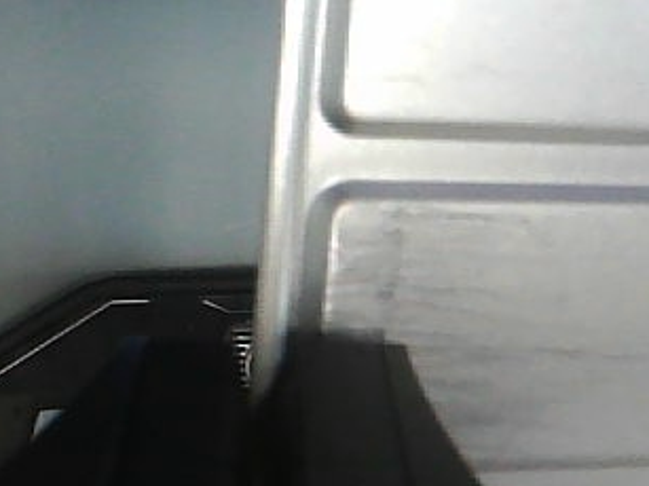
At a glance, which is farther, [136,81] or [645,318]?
[136,81]

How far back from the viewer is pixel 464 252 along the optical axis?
134 millimetres

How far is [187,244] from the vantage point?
3.297ft

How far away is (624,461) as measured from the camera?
0.149 metres

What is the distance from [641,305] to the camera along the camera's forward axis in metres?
0.142

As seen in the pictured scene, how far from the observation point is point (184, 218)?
990 mm

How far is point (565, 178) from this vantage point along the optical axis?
13.5 centimetres

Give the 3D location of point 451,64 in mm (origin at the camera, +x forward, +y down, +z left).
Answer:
(127, -22, -15)

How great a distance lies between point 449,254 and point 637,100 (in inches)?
1.19

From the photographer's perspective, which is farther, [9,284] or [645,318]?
[9,284]

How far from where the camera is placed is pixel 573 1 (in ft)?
0.421

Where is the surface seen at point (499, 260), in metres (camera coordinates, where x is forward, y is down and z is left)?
(0.136, 0.002, -0.022)

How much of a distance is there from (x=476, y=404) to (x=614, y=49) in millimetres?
49

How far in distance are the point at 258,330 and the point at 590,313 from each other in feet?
0.146

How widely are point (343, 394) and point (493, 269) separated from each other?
0.038 meters

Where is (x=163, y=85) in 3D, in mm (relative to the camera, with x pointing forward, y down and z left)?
(939, -144, 146)

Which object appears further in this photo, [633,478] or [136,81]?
[136,81]

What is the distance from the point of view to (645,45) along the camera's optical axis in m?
0.132

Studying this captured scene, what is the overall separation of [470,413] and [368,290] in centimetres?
2.3

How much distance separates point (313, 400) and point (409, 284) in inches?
1.33

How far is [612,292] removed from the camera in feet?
0.462
